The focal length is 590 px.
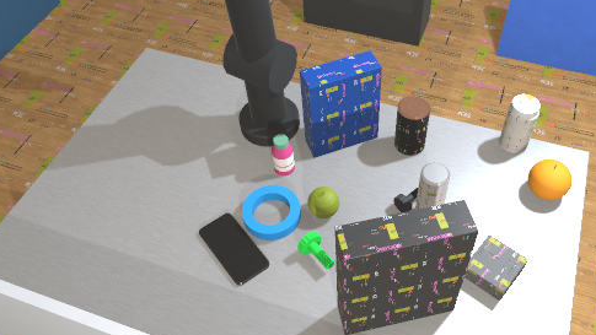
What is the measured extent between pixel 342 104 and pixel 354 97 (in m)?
0.029

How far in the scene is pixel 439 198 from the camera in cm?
108.2

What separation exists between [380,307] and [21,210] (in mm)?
764

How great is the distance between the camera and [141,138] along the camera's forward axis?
134.5 cm

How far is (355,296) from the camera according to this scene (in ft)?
3.005

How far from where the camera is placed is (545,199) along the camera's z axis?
1148 millimetres

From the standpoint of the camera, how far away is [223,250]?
1.140 metres

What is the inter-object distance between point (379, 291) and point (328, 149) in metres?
0.424

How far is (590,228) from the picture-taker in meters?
1.954

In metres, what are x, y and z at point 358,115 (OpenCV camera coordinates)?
(0.126, -0.107, 1.220)

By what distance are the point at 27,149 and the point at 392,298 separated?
73.28 inches

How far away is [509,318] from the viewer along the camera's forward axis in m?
1.024

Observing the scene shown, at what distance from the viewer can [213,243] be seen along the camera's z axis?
1151mm

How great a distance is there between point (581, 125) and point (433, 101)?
57.5 centimetres

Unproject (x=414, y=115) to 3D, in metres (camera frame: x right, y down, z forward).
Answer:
(0.234, -0.103, 1.168)

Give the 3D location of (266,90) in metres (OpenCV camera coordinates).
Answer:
(-0.064, -0.157, 1.204)

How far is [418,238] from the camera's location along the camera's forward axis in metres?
0.832
